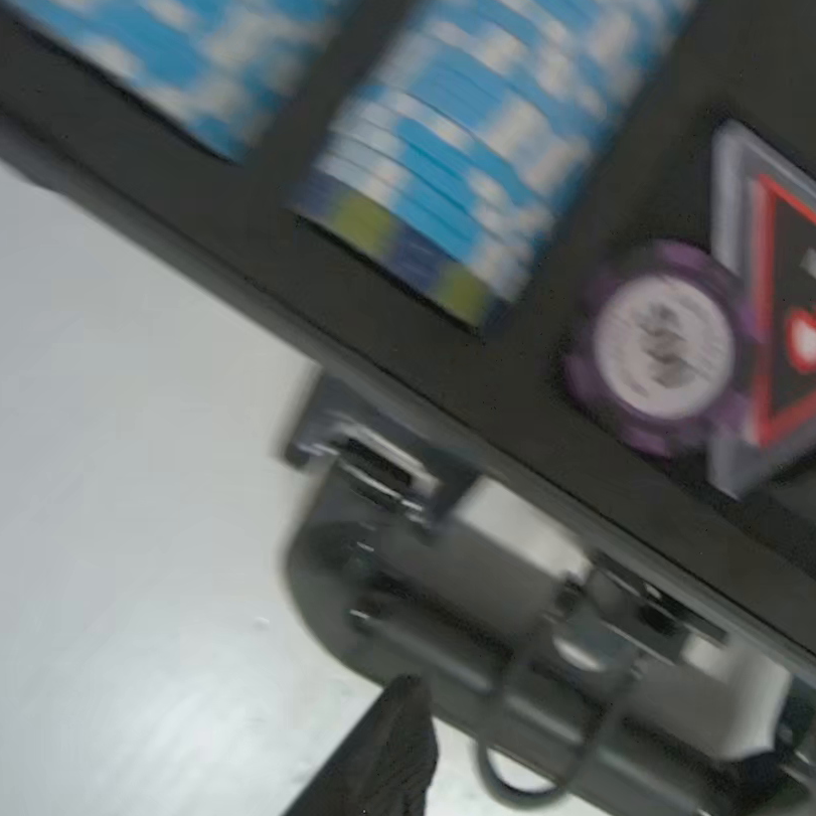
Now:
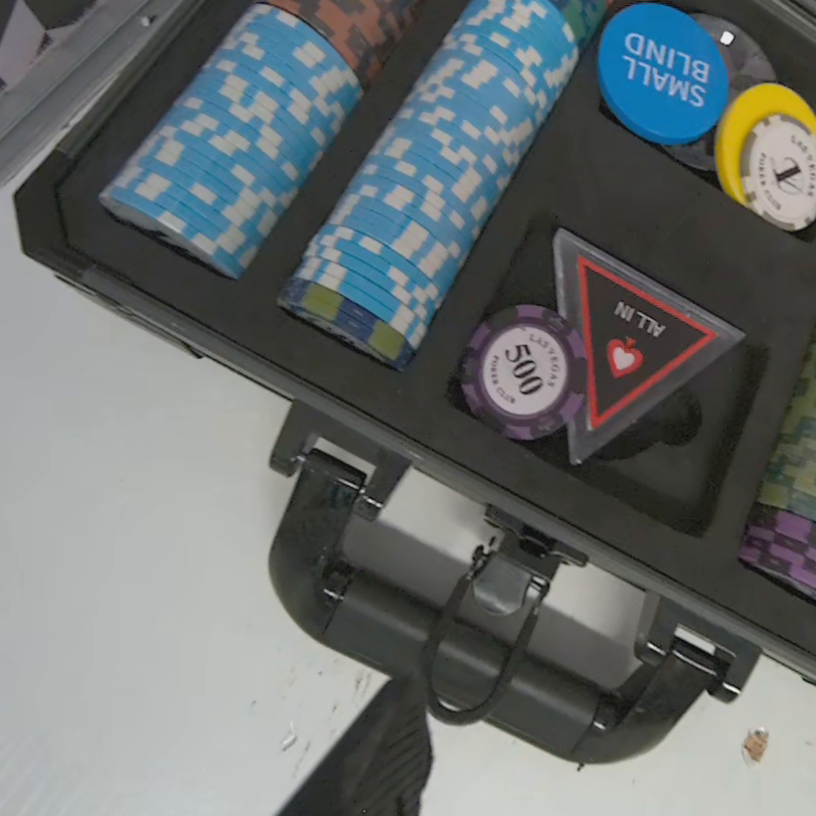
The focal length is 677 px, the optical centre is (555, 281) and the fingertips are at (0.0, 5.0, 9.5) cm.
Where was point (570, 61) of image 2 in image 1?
out of view
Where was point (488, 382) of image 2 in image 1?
[607, 359]
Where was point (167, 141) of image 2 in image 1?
out of view
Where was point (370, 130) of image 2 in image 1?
out of view
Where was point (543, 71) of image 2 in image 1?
out of view
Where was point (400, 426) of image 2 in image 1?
[476, 424]
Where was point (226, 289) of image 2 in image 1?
[219, 177]
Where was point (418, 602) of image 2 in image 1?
[480, 635]
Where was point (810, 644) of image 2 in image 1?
out of view
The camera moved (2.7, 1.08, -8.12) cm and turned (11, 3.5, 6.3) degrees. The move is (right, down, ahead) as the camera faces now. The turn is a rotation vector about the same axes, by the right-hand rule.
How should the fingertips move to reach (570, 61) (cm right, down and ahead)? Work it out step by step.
Same point in image 1: out of view, so can't triangulate
Depth ~ 24.2 cm
Right of the camera ~ 0.6 cm
Down from the camera ~ -7.4 cm
From the fingertips = (right, down, depth) - fingertips = (0.6, -7.4, 24.2) - (0.0, 5.0, 9.5) = (0.6, -12.4, 14.7) cm
Would closing now pinch that exact spot? no
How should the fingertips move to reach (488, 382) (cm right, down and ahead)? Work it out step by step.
Same point in image 1: (607, 359)
Lens distortion: small
With the camera's turn undone = (607, 359) rotated by (-11, -3.5, -6.3) degrees = (583, 490)
Shift in y = 490 - 382 = 108 px
Pixels from centre = 490 - 281 = 209 px
Depth = (focal length * move down - pixels from centre * move ahead) / shift = (677 * 1.08 - 209 * (-8.12)) / 108 = (731.16 - (-1697.08)) / 108 = 2428.24 / 108 = 22.5 cm
Right of the camera ~ -2.2 cm
Down from the camera ~ 3.1 cm
From the fingertips = (right, down, depth) - fingertips = (-2.2, 3.1, 22.5) - (0.0, 5.0, 9.5) = (-2.2, -1.9, 13.0) cm
Would closing now pinch that exact spot? no
